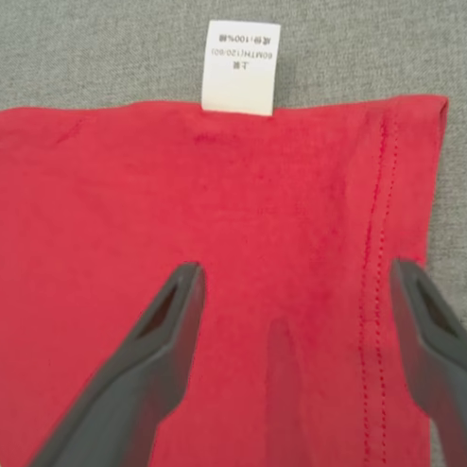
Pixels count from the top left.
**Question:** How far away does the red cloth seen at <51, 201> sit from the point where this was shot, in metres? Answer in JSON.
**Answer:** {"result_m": 0.186}

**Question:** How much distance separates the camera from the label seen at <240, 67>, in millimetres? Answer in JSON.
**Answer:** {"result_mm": 164}

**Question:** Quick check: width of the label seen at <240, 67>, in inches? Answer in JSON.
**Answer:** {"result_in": 1.0}

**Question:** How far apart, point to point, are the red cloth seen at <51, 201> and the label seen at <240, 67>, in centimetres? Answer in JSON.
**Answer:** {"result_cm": 9.3}

